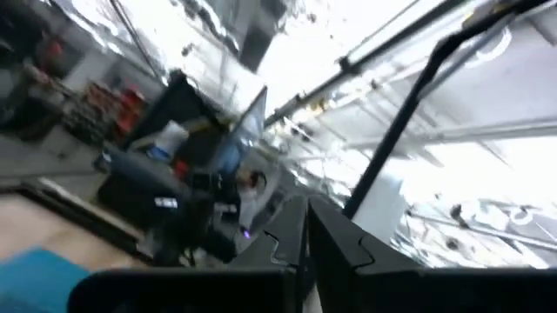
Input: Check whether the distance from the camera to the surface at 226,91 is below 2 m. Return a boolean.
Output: false
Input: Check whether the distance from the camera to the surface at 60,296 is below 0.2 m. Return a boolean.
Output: false
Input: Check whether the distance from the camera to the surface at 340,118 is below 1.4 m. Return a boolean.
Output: false
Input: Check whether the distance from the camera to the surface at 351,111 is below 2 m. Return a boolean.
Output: false
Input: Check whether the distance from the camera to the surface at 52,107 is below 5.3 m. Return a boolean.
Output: true
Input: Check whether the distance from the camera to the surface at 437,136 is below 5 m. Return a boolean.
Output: true
